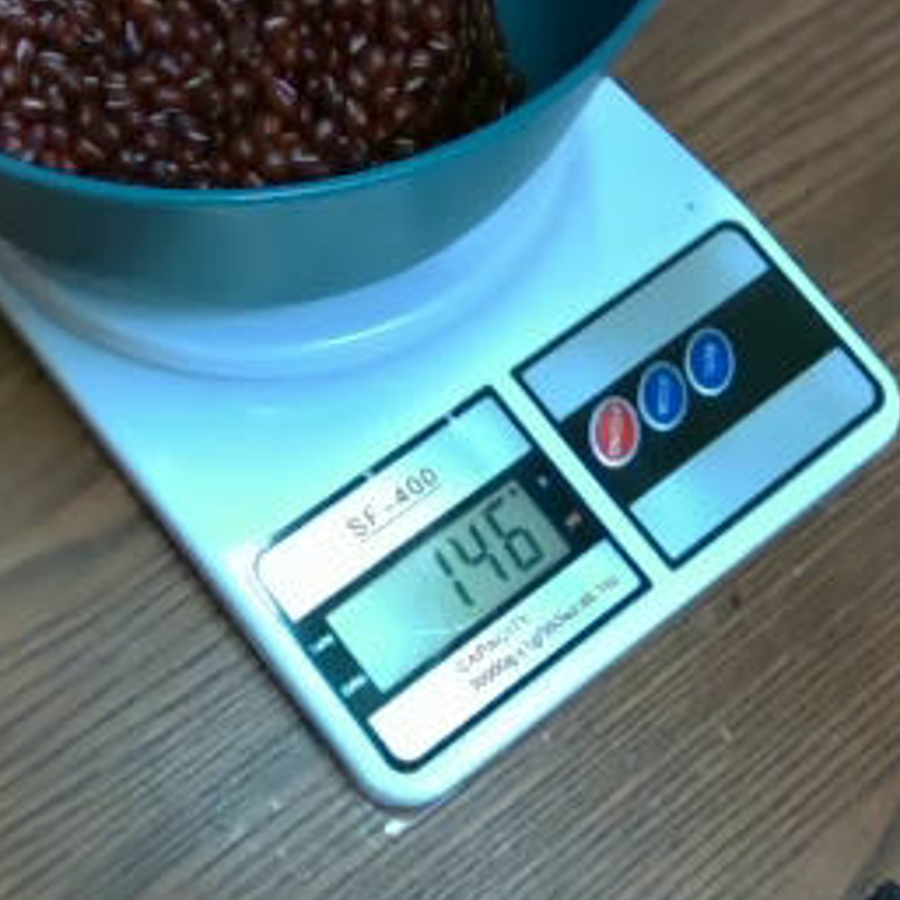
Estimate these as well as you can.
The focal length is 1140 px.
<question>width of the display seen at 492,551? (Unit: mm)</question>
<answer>about 21 millimetres</answer>
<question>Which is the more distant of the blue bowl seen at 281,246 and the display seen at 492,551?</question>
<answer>the display</answer>
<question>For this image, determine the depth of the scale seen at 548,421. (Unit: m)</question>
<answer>about 0.247 metres</answer>
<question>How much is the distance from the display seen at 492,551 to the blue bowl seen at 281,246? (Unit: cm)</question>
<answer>about 8.4 centimetres</answer>
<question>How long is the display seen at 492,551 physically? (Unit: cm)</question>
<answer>about 5.1 centimetres</answer>
